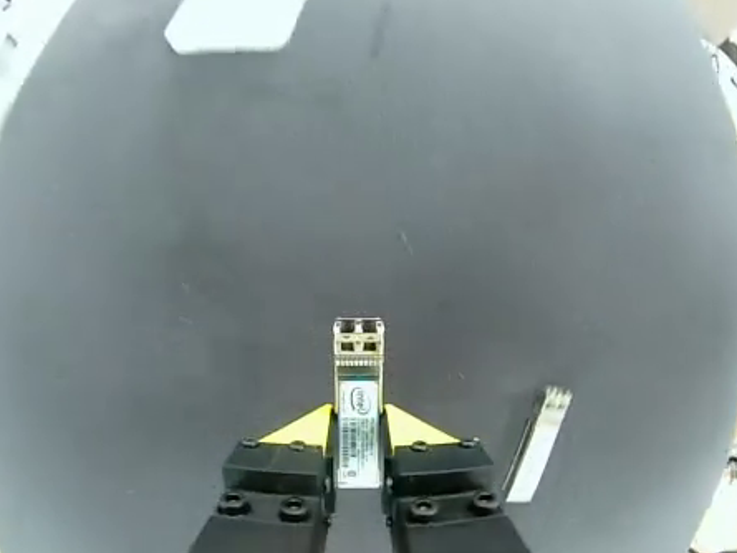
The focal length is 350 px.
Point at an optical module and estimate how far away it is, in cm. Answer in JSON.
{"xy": [358, 371], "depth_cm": 10.3}
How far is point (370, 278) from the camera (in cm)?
14.8
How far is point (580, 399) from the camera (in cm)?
13.9
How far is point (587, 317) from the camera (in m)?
0.143
